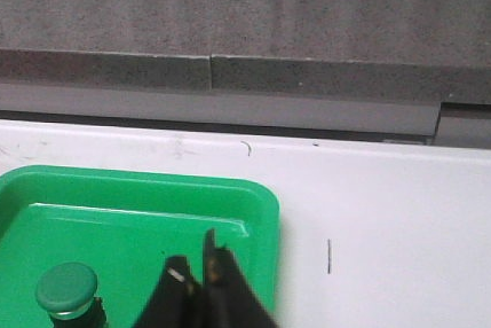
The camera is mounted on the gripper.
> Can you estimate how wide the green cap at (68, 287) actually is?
1.4 inches.
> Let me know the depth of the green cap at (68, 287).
13.6 inches.
